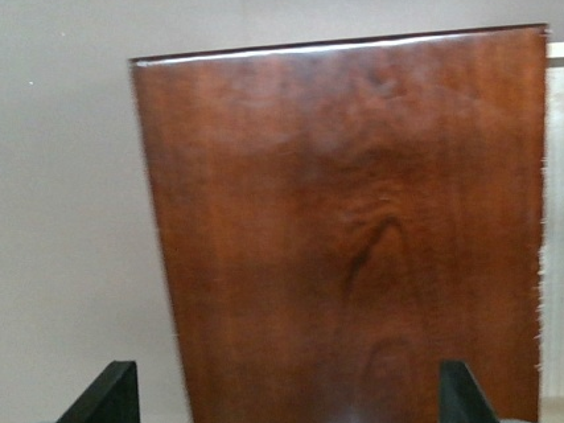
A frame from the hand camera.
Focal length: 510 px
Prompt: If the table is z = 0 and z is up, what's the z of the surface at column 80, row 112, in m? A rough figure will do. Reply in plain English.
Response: It's 0.00 m up.

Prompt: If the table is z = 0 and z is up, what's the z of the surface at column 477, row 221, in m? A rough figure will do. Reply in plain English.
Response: It's 0.21 m up.

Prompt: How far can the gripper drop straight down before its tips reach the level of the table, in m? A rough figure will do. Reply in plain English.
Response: The drop is 0.39 m.

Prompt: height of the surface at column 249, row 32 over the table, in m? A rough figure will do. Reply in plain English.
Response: It's 0.00 m up.

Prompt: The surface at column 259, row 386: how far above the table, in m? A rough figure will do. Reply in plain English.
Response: It's 0.21 m up.

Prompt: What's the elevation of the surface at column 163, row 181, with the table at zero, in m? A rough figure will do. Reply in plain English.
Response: Its height is 0.21 m.

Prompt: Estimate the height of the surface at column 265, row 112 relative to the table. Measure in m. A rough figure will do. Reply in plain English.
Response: Its height is 0.21 m.

